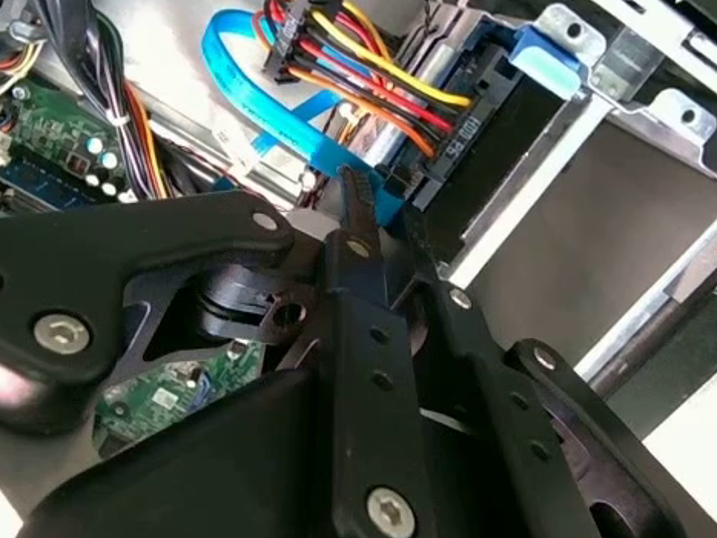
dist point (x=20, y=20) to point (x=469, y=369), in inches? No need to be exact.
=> 10 inches.
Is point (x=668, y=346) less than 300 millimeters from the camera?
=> Yes.
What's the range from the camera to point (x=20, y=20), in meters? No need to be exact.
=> 0.24 meters.
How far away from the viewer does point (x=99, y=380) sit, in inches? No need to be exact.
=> 3 inches.
